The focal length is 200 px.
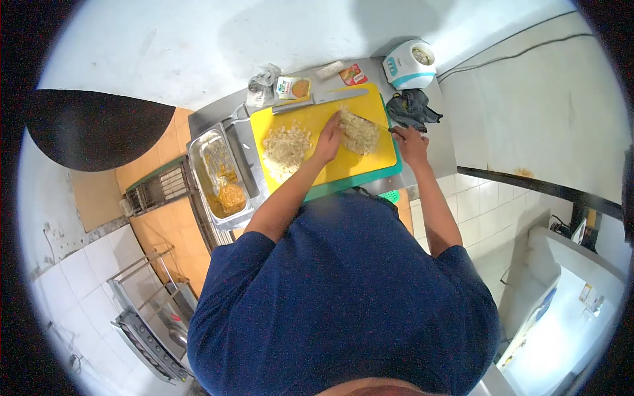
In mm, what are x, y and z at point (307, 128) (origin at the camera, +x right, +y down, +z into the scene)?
(-70, -226, 632)

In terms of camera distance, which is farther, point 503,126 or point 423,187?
point 503,126

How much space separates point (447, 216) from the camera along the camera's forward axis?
1.466 feet

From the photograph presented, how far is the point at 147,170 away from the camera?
1.38 m

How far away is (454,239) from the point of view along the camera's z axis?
0.41 metres

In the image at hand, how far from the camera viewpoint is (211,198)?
0.64 meters

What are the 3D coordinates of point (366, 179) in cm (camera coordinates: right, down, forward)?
(12.7, -6.1, 68.3)

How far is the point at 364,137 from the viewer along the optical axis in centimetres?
62.1

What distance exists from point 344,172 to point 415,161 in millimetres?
237

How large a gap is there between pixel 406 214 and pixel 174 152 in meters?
1.96

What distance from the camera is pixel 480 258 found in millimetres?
1571

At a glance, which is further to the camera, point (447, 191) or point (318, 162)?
point (447, 191)

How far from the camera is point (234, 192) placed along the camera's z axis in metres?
0.67

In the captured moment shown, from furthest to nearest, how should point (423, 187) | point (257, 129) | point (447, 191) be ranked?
point (447, 191) > point (257, 129) > point (423, 187)

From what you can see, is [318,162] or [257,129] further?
[257,129]

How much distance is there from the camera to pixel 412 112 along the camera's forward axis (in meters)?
0.62

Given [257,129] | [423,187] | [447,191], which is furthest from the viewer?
[447,191]

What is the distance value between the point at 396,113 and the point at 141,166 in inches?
86.32

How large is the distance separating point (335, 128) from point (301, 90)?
0.704 ft

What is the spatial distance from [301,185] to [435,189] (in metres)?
0.35

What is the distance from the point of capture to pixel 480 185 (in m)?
1.53

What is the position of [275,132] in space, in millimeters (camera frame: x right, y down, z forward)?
(-172, -212, 623)

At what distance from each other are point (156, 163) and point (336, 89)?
1769 millimetres
